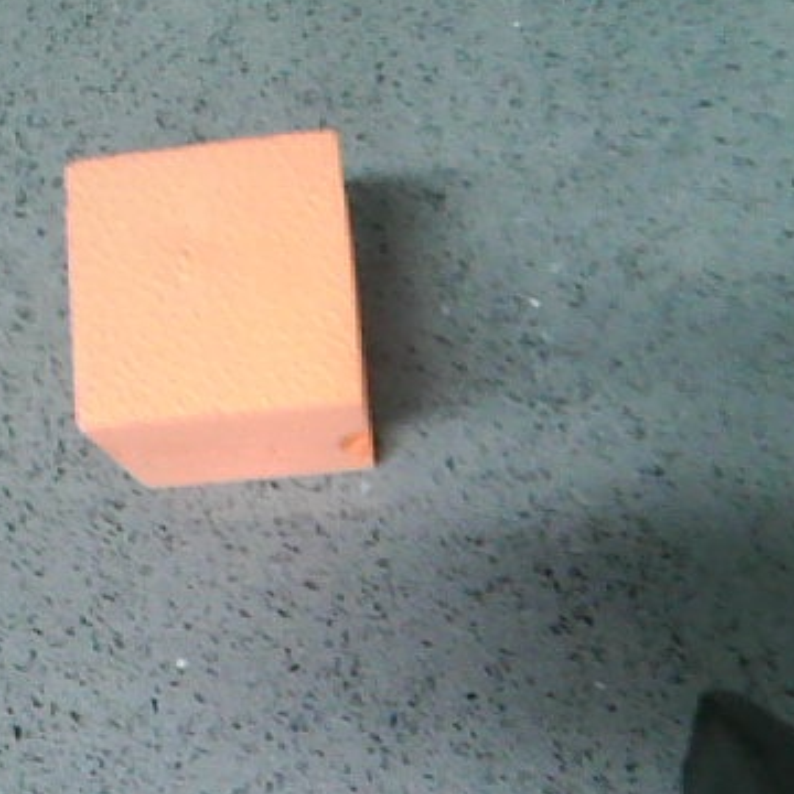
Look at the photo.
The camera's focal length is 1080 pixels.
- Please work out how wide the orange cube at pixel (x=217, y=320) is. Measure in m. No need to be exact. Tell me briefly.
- Something like 0.06 m.
